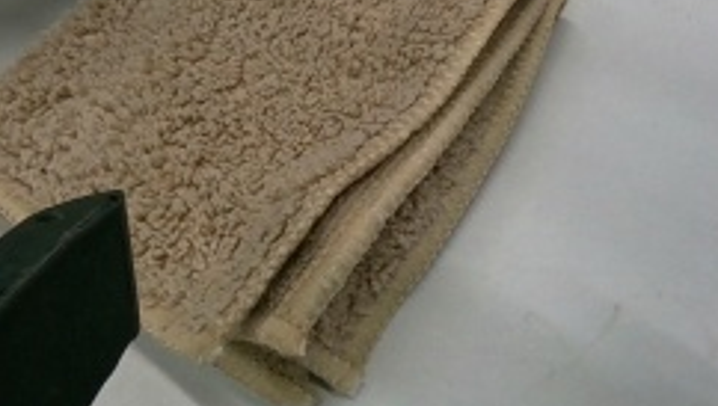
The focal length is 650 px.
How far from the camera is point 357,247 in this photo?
0.128 metres

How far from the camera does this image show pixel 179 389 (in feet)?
0.457

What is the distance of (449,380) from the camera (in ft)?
0.423

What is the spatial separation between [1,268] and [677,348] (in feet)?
0.376

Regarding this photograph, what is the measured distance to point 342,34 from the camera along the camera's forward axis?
161 millimetres

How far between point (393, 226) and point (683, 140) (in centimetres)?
7.1

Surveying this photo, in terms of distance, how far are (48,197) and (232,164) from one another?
0.045 m

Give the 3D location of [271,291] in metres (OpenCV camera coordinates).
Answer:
(-0.017, 0.017, 0.129)

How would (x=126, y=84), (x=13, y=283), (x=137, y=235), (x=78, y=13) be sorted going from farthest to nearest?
(x=78, y=13) > (x=126, y=84) > (x=137, y=235) > (x=13, y=283)

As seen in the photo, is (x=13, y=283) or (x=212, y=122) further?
(x=212, y=122)

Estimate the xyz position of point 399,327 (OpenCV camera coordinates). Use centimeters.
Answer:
(0.9, 2.6, 13.7)

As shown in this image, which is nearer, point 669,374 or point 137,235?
point 669,374

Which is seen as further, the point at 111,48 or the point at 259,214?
the point at 111,48

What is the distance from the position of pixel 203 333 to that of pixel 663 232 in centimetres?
9.7

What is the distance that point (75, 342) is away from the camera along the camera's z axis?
0.076 metres

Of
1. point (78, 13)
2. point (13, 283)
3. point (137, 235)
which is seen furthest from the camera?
point (78, 13)

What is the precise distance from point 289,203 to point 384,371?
40mm

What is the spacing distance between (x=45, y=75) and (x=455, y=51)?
0.372 feet

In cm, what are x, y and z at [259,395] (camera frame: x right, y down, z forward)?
(-2.0, 3.9, 13.4)

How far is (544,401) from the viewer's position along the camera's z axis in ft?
0.404

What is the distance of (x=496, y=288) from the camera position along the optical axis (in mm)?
137

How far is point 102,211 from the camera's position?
0.082m

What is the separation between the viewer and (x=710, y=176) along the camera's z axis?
0.140 meters
